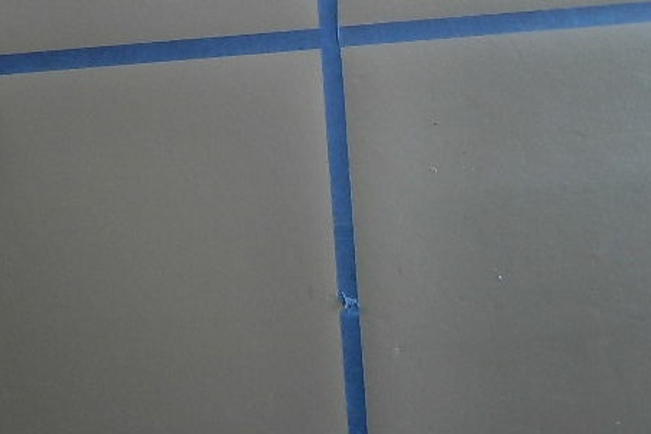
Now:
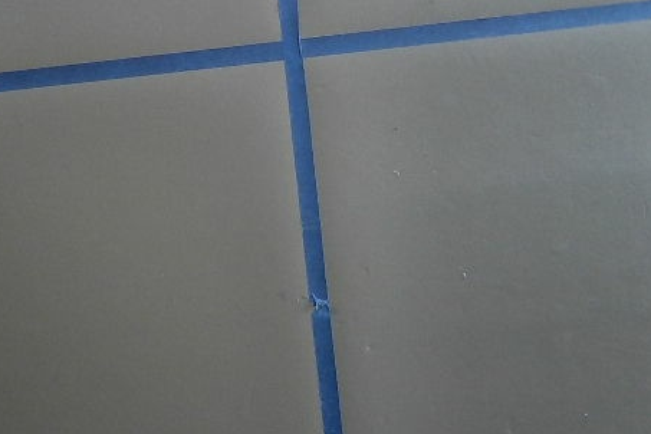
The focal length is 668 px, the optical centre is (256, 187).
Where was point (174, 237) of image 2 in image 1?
[200, 230]
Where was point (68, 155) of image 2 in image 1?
[92, 142]
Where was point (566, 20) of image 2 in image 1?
[617, 16]
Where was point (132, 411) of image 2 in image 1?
[152, 407]
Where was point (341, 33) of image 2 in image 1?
[381, 22]
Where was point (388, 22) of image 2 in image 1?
[431, 11]
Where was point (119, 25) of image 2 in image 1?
[149, 6]
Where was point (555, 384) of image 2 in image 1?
[588, 391]
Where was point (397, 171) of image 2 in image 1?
[434, 168]
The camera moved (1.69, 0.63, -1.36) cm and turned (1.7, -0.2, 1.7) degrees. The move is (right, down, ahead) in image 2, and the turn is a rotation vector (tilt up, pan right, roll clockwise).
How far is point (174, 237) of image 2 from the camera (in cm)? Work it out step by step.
Same point in image 1: (200, 230)
Lens distortion: small
With the camera's turn undone = (200, 230) rotated by (-1.7, 0.2, -1.7) degrees = (204, 252)
Parallax in x = 204 − 174 = 30 px
Pixels from centre = 204 − 256 = -52 px
Depth = (focal length × move right − pixels from centre × move ahead) ÷ parallax = (668 × 1.69 − (-52) × (-1.36)) ÷ 30 = (1128.92 − 70.72) ÷ 30 = 1058.2 ÷ 30 = 35.3 cm
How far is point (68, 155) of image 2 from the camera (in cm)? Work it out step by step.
Same point in image 1: (92, 142)
Lens distortion: small
With the camera's turn undone = (92, 142) rotated by (-1.7, 0.2, -1.7) degrees = (94, 167)
Parallax in x = 94 − 68 = 26 px
Pixels from centre = 94 − 256 = -162 px
Depth = (focal length × move right − pixels from centre × move ahead) ÷ parallax = (668 × 1.69 − (-162) × (-1.36)) ÷ 26 = (1128.92 − 220.32) ÷ 26 = 908.6 ÷ 26 = 34.9 cm
